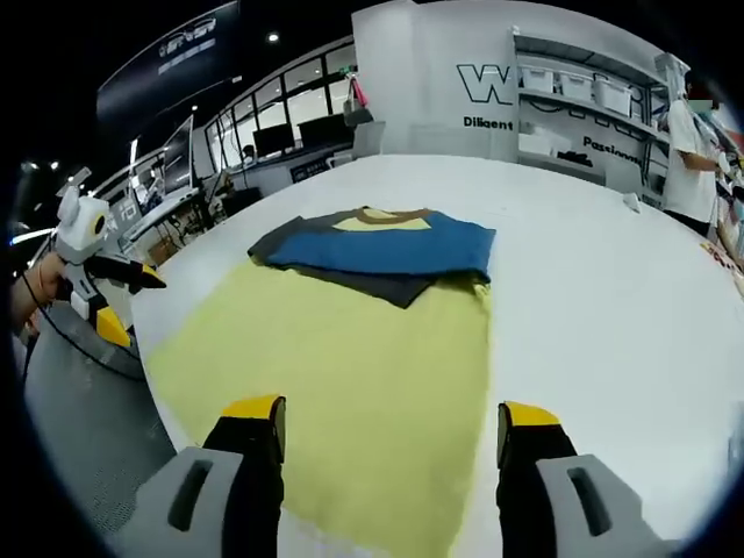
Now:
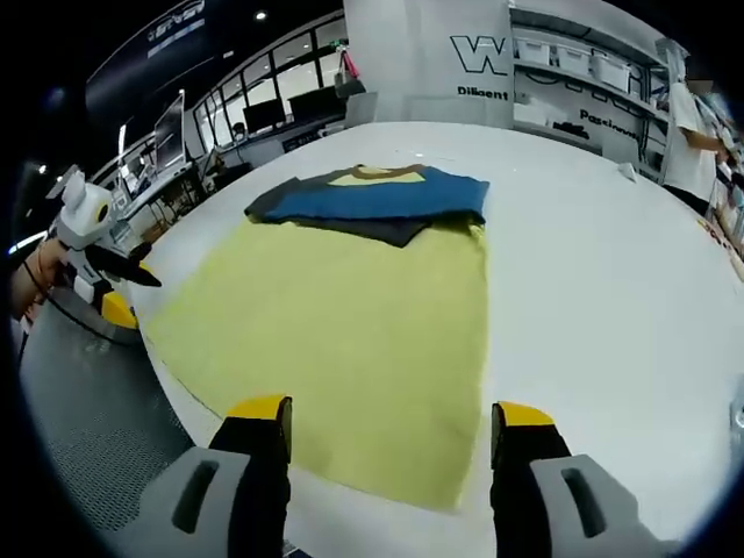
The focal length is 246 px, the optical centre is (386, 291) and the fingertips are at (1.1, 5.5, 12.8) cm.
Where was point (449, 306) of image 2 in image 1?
[449, 375]
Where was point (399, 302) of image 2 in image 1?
[399, 371]
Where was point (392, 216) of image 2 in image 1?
[396, 272]
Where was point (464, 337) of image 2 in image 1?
[463, 407]
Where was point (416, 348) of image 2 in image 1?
[415, 418]
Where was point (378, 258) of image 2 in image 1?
[380, 319]
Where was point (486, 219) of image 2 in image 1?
[491, 277]
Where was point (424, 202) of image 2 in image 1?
[429, 257]
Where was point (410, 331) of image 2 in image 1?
[410, 402]
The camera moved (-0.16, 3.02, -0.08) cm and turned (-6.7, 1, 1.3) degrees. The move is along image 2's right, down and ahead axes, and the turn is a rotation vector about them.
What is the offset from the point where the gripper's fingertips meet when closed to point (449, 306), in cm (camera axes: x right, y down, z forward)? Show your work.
Same point in image 1: (449, 375)
Lens distortion: too large to triangulate
Depth by eye ≈ 17.7 cm
Right of the camera = (x − centre x) × depth / focal length = (449 − 386) × 17.7 / 246 = 4.5 cm
Down from the camera = (y − centre y) × depth / focal length = (306 − 291) × 17.7 / 246 = 1.1 cm
From the fingertips = (right, down, depth) − fingertips = (4.5, 1.1, 17.7) − (1.1, 5.5, 12.8) = (3.4, -4.4, 4.9) cm
If I closed now, would that point be between the fingertips? no
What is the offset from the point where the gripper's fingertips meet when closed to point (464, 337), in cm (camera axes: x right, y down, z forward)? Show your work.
Same point in image 1: (463, 407)
Lens distortion: too large to triangulate
Depth by eye ≈ 15.7 cm
Right of the camera ≈ 5.2 cm
Down from the camera ≈ 3.1 cm
From the fingertips = (right, down, depth) − fingertips = (5.2, 3.1, 15.7) − (1.1, 5.5, 12.8) = (4.1, -2.4, 2.9) cm
If I closed now, would that point be between the fingertips? no
